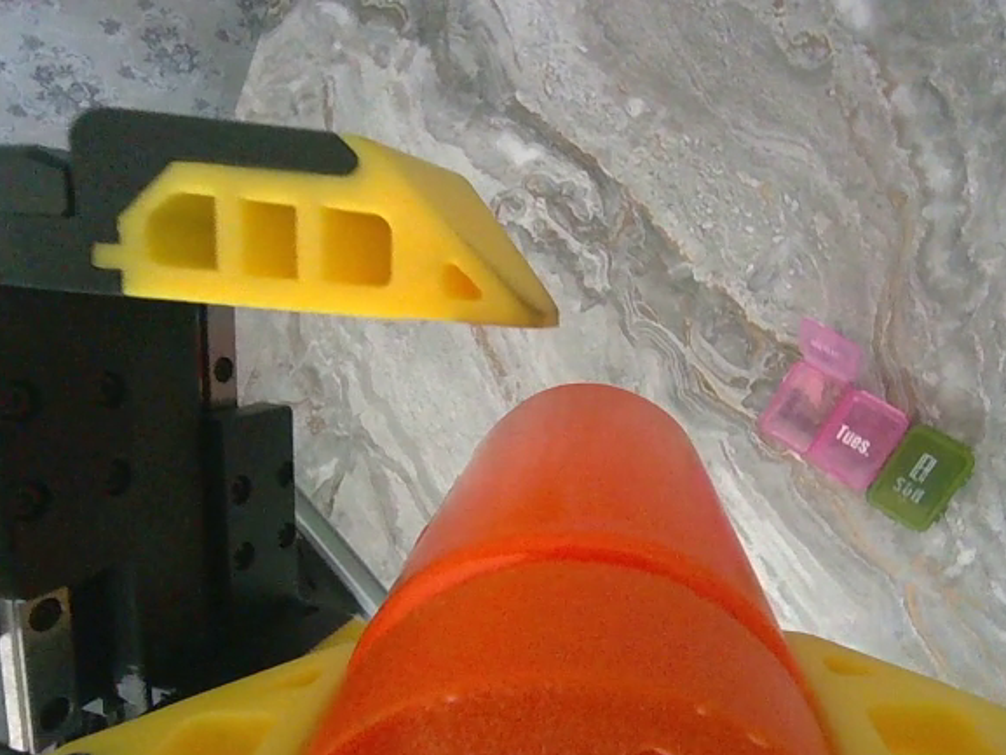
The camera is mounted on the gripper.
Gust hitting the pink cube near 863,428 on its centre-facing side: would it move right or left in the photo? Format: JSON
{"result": "right"}

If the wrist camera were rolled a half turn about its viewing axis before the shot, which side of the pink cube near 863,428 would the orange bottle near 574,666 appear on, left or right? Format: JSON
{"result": "right"}

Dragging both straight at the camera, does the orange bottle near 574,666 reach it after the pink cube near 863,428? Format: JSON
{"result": "no"}

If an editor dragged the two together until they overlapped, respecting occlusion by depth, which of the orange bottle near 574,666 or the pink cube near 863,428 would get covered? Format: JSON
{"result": "the pink cube"}

